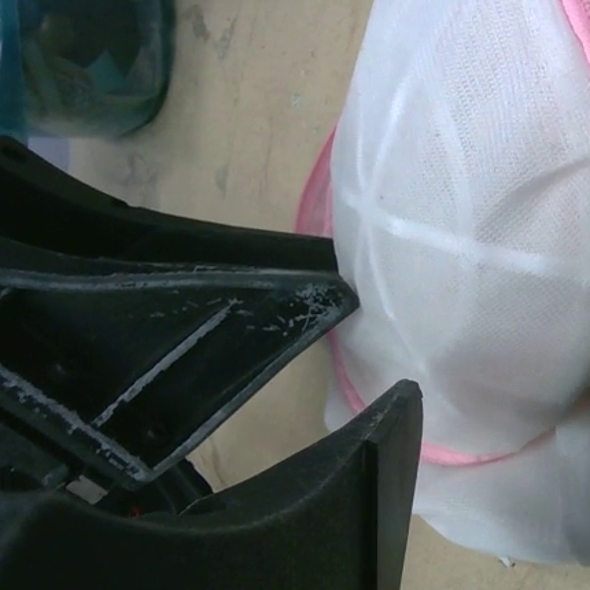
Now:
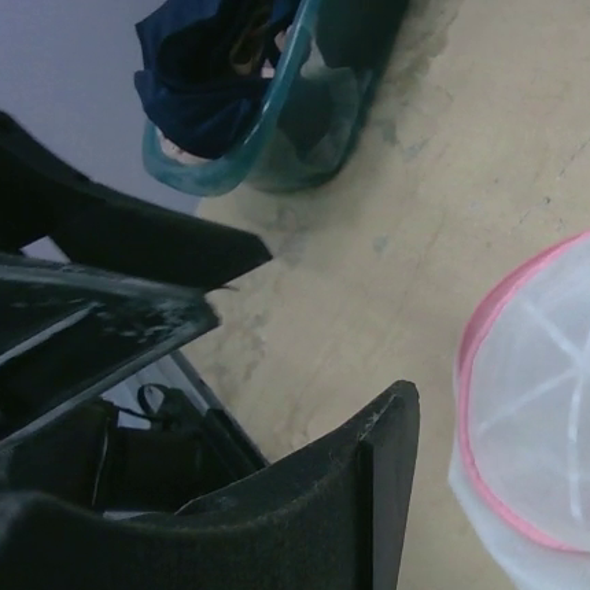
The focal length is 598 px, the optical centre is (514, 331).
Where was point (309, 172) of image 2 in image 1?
[133, 102]
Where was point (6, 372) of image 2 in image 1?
moved
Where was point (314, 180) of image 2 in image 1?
[146, 112]
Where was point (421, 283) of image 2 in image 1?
[268, 218]
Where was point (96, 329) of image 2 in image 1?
moved
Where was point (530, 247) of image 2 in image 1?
hidden
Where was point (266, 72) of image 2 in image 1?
out of view
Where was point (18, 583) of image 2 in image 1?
on the gripper
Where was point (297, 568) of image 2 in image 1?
on the gripper
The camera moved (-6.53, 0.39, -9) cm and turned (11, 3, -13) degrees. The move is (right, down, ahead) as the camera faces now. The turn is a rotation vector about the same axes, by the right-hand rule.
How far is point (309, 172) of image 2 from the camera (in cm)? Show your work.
Match in image 1: (133, 102)
Lens distortion: too large to triangulate
Estimated depth ≈ 46.5 cm
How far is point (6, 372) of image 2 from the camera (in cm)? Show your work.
Match in image 1: it moved, so can't triangulate
Estimated depth ≈ 18.3 cm
